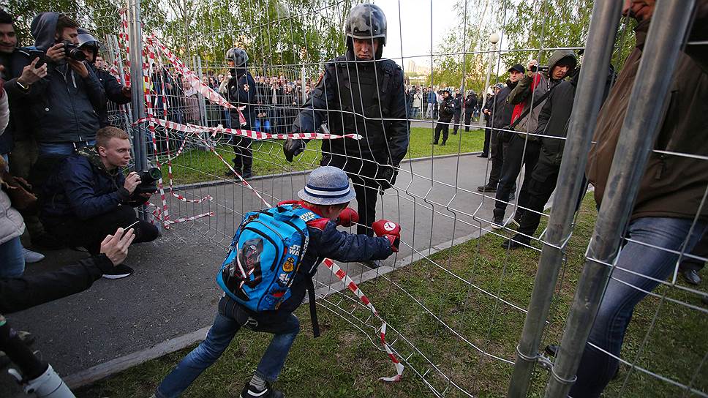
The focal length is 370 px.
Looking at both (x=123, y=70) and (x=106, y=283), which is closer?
(x=106, y=283)

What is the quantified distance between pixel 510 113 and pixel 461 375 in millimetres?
4564

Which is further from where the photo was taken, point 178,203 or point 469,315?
point 178,203

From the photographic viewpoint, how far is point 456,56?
1.73 metres

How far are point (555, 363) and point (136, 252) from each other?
377cm

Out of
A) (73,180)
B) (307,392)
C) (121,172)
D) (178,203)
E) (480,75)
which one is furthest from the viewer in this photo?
(178,203)

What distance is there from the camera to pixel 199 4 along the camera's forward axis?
12.2 ft

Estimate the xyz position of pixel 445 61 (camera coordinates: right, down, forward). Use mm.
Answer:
(449, -680, 1847)

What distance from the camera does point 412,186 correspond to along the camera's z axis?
6.57 m

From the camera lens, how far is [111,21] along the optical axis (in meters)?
5.22

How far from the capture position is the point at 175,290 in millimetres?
3129

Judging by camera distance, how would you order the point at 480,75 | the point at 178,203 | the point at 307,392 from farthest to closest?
the point at 178,203 → the point at 307,392 → the point at 480,75

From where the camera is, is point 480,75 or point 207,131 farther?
point 207,131

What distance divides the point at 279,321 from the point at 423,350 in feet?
3.57

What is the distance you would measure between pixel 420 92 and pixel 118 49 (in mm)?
4652

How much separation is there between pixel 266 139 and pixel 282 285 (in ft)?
5.41

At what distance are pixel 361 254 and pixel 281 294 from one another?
436 millimetres

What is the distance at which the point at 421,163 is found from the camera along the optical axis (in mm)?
8555

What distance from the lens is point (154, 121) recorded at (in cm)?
356

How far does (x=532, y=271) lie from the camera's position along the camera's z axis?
362 cm

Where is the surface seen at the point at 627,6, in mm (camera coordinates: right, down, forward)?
(809, -571, 1108)

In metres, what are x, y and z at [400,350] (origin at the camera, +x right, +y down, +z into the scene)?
(0.31, 1.00, 2.47)

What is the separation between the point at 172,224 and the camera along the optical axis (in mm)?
4473
